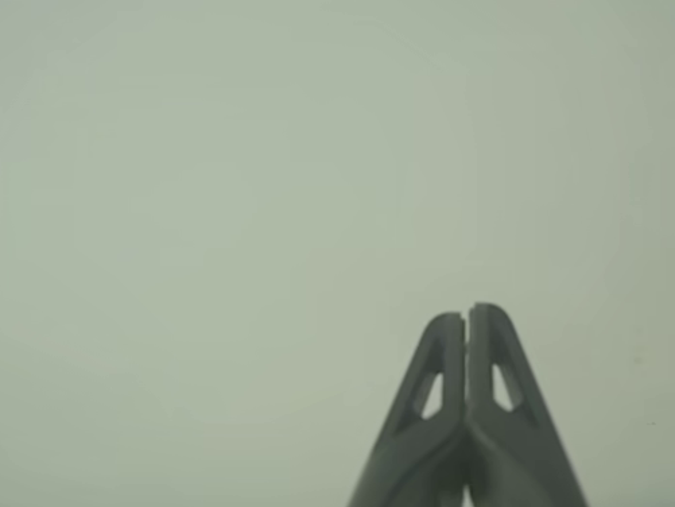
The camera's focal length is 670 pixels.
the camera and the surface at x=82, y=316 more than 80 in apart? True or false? false
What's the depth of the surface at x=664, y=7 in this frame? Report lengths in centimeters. 63.6 cm
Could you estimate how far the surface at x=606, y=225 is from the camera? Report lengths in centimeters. 75.0 cm
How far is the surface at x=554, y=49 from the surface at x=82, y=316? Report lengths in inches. 24.4 in
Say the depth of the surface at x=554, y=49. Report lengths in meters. 0.664 m
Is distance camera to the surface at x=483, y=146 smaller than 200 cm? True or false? true
